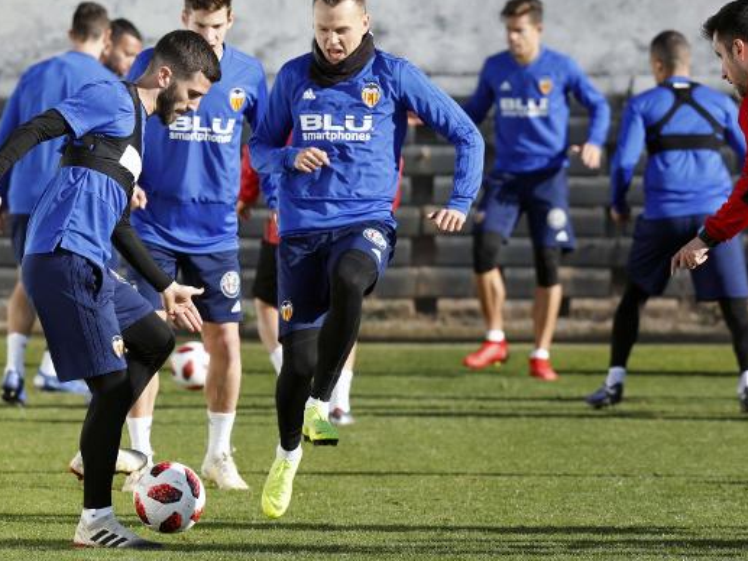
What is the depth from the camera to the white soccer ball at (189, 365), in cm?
2318.7
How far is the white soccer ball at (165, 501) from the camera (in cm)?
1374.2
